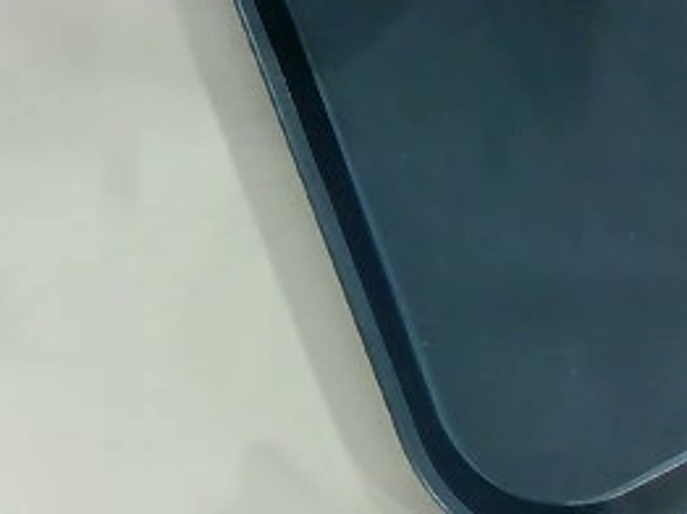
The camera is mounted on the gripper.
Q: Does the gap between the lens and the tray seen at column 656, row 161 exceed 200 millimeters? Return a boolean.
A: true
Q: What's the range from the camera to point column 237, row 119? I need it in mm. Roughly is fine.
A: 237 millimeters
Q: how far apart the tray seen at column 656, row 161 and point column 237, row 119
I need it in mm. Roughly is fine.
A: 118 millimeters
Q: the depth at point column 11, row 103? I need it in mm. Roughly is fine.
A: 226 millimeters
